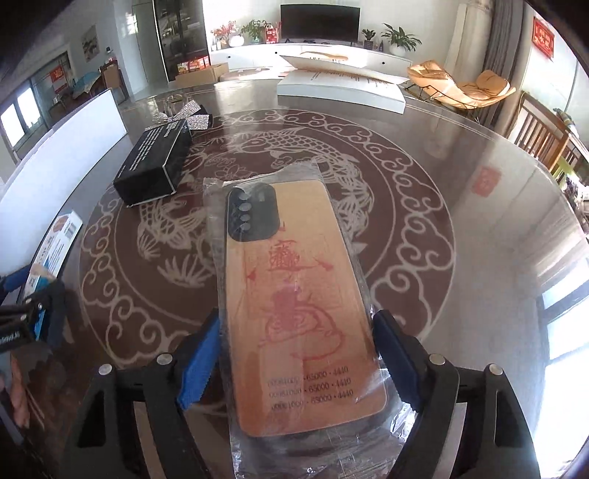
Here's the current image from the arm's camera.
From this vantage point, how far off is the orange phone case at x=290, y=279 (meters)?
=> 0.111 meters, roughly.
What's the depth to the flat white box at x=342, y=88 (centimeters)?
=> The depth is 27.5 centimeters.
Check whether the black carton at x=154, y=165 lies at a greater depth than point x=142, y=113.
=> no
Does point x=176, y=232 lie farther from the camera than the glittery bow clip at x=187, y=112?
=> no
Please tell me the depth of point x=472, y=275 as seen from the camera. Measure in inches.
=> 5.3 inches from the camera.
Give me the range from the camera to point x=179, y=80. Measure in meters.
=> Estimated at 1.923 meters.
